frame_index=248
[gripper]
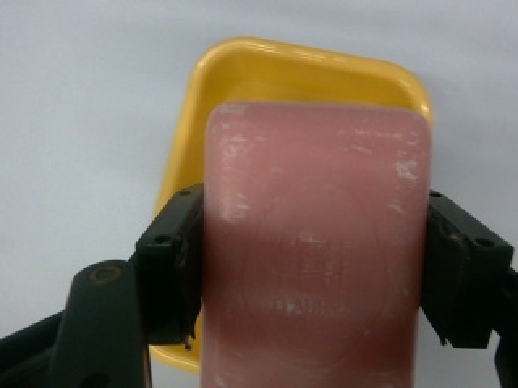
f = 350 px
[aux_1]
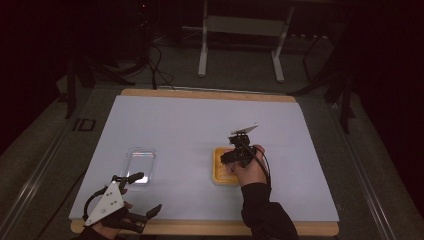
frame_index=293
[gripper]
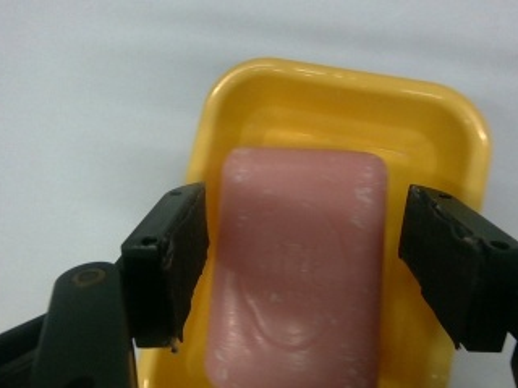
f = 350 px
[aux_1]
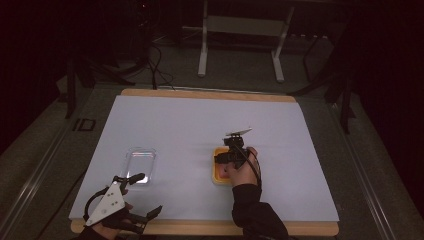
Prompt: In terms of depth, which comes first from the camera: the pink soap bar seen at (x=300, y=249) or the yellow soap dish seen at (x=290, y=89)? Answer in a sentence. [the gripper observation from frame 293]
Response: Weighing the pink soap bar seen at (x=300, y=249) against the yellow soap dish seen at (x=290, y=89) for camera distance, the nearer is the pink soap bar.

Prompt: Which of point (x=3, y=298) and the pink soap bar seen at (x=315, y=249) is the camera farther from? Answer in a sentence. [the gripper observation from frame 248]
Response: In terms of distance to the camera, between point (x=3, y=298) and the pink soap bar seen at (x=315, y=249) the larger belongs to point (x=3, y=298).

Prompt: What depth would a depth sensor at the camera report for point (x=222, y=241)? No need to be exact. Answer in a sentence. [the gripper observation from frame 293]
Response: The depth of point (x=222, y=241) is 91 millimetres.

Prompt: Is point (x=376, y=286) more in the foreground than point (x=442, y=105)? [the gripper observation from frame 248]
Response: Yes.

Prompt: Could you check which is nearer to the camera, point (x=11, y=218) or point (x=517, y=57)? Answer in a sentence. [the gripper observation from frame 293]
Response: For point (x=11, y=218) versus point (x=517, y=57), closer to the camera is point (x=517, y=57).

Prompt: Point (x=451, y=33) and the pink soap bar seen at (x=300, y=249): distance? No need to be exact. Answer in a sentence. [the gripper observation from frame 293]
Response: The direct distance between point (x=451, y=33) and the pink soap bar seen at (x=300, y=249) works out to 122 millimetres.

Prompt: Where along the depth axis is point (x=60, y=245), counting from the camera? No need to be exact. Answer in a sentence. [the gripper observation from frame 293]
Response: In camera coordinates, point (x=60, y=245) has a depth of 163 millimetres.

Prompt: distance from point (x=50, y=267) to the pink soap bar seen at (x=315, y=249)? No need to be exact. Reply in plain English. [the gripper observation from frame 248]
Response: Straight-line distance, point (x=50, y=267) to the pink soap bar seen at (x=315, y=249): 167 millimetres.

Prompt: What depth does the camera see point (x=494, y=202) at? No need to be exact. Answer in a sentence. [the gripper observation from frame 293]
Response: Point (x=494, y=202) appears at a camera distance of 134 millimetres.

